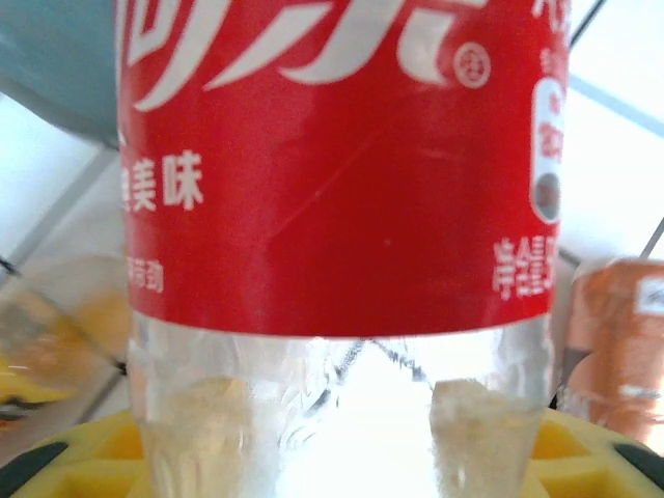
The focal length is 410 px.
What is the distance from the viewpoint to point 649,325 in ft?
0.53

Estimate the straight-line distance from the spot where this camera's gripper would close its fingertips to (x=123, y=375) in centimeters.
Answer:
18.5

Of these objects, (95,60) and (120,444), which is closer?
(120,444)

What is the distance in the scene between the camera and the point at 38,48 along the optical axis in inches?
6.47

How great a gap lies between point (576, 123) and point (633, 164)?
0.130 feet

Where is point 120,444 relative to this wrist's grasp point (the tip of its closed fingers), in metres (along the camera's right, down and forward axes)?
(-0.036, -0.002, -0.027)

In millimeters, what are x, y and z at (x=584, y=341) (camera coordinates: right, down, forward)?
(108, 38, 172)

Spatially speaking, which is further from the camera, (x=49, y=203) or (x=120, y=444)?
(x=49, y=203)

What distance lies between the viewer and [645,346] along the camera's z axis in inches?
6.44

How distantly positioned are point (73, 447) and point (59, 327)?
21.4cm

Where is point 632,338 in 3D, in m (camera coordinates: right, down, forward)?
(0.122, 0.035, 0.164)

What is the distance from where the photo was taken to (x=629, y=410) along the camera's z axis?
0.16 m

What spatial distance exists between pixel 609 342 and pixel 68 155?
0.32 m

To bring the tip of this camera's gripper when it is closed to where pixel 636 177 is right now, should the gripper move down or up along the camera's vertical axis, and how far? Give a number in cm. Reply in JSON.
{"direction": "up", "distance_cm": 7.7}

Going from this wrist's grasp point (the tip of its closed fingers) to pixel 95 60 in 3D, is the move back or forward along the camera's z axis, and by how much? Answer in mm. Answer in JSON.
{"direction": "forward", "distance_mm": 80}

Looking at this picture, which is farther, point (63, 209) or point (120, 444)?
point (63, 209)

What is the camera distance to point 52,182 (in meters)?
0.26

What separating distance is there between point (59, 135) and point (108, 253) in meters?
0.09

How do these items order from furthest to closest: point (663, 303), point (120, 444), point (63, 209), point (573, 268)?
point (63, 209) > point (573, 268) > point (663, 303) > point (120, 444)

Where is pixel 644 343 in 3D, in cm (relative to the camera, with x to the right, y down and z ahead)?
(12.7, 3.7, 16.4)

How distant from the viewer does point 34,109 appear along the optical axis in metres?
0.24

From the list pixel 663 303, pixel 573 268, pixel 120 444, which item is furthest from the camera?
pixel 573 268

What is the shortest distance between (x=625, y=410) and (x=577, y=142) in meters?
0.15

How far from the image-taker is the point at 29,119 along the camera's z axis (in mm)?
272

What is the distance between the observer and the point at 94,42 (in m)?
0.16

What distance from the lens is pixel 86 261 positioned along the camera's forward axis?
248 mm

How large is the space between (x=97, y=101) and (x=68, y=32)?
0.162 ft
